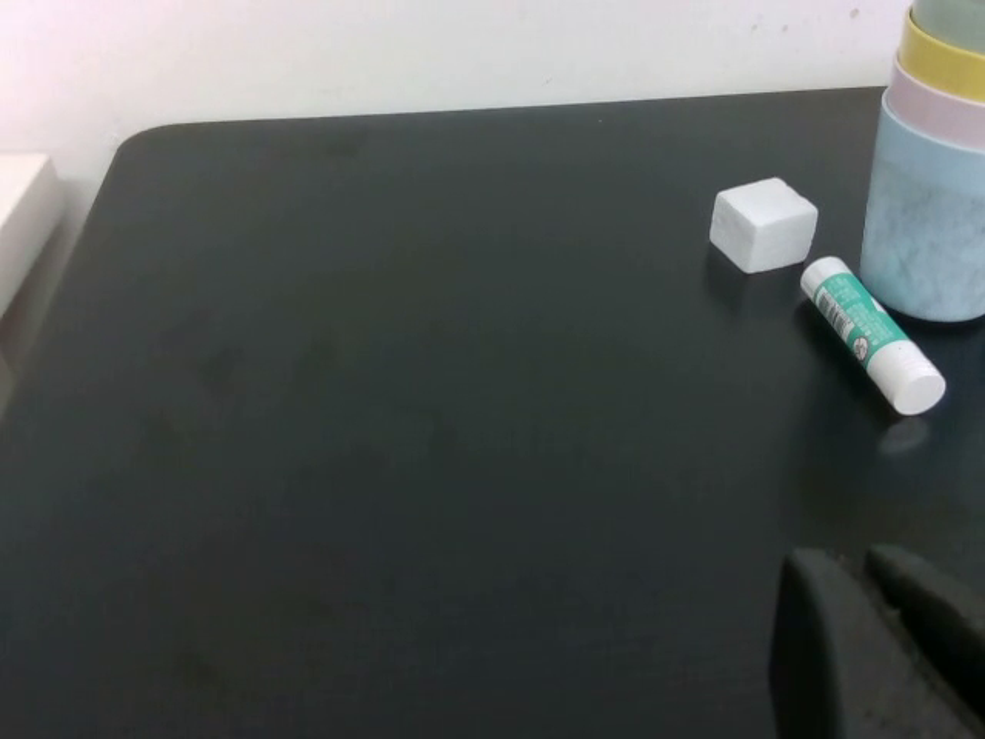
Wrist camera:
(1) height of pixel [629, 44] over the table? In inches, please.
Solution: Its height is 1.3 inches.
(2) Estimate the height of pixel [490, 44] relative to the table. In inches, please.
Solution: It's 1.4 inches up.
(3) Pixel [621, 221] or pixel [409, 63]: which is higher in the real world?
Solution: Pixel [409, 63] is higher.
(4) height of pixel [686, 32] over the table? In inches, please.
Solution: It's 1.5 inches up.
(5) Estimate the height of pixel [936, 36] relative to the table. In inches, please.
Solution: Its height is 4.8 inches.
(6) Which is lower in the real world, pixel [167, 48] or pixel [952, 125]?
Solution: Pixel [167, 48] is lower.
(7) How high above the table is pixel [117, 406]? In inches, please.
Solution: Its height is 0.0 inches.
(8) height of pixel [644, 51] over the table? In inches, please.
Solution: Its height is 1.0 inches.
